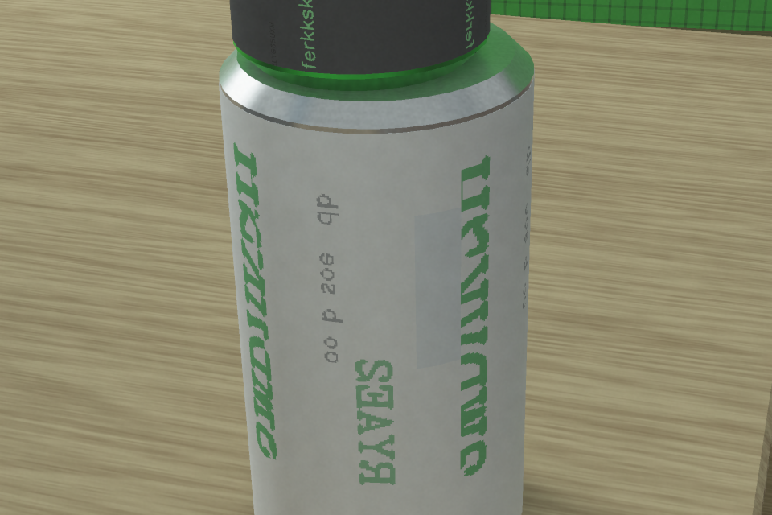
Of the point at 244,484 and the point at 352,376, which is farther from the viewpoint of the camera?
the point at 244,484

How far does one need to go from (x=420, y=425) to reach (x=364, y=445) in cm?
1.3

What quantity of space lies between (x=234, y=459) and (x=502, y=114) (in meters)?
0.141

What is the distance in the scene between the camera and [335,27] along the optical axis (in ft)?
0.886

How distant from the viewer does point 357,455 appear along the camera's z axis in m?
0.310

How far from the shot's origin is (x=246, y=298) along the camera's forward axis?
312mm

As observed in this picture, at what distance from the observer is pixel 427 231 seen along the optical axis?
28.6 centimetres

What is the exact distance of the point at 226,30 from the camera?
0.678 m

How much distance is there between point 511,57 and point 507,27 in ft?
1.266

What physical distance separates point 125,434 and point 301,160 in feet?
0.462

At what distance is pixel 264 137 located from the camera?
0.284 meters

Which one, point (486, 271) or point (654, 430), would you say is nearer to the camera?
point (486, 271)

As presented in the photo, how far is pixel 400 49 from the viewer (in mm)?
273

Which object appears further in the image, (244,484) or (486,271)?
(244,484)

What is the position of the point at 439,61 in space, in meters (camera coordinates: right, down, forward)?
(0.010, -0.038, 0.278)

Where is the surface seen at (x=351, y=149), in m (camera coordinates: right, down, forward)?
(-0.007, -0.021, 0.276)

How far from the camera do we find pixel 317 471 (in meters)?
0.316

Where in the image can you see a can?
[383, 286]
